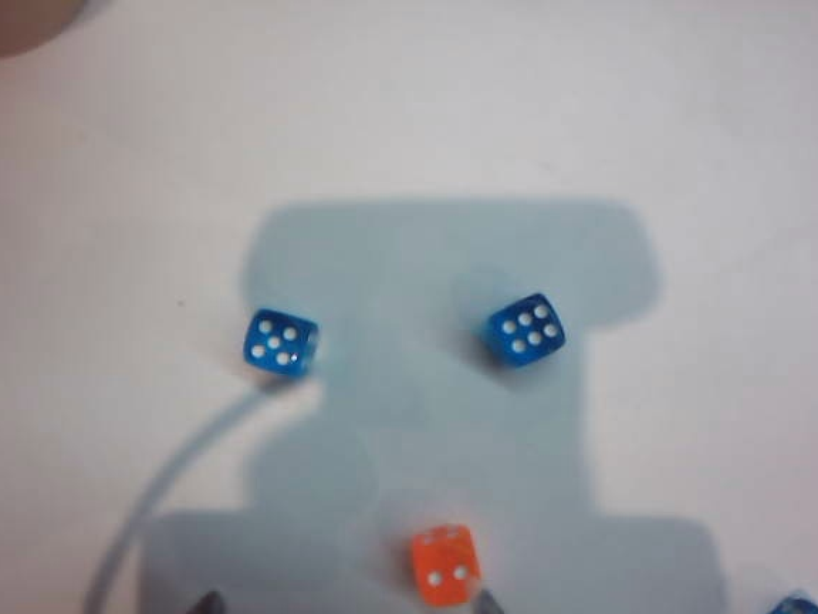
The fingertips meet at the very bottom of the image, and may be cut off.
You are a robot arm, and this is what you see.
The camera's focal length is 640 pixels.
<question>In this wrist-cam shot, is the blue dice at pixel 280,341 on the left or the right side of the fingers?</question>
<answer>left</answer>
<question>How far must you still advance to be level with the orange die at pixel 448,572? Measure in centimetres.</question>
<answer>1.9 centimetres</answer>
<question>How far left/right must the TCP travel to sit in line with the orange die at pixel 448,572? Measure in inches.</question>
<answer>right: 0.6 inches</answer>
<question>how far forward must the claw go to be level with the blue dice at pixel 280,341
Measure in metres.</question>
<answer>0.043 metres</answer>
